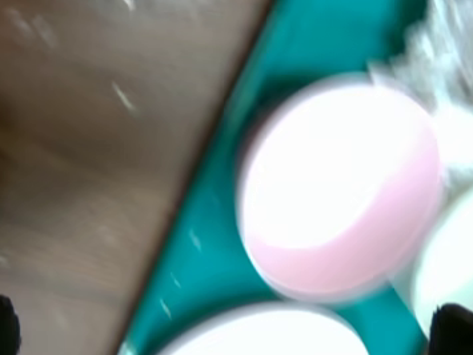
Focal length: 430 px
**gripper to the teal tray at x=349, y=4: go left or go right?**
Right

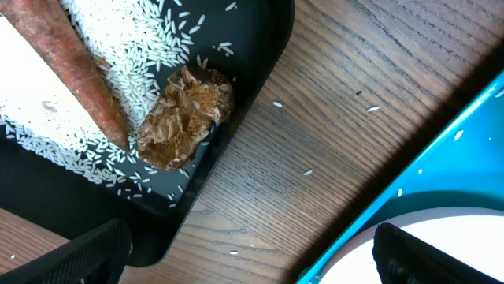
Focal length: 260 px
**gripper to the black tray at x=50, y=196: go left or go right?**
Left

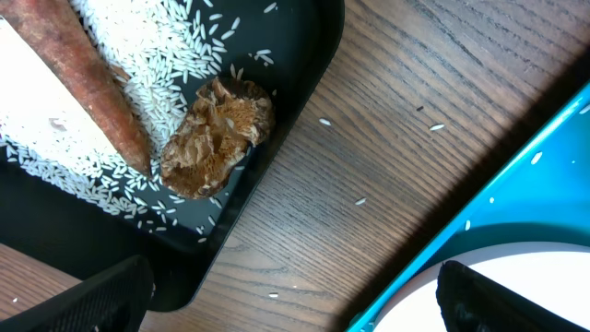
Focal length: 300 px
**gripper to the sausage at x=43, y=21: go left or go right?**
Left

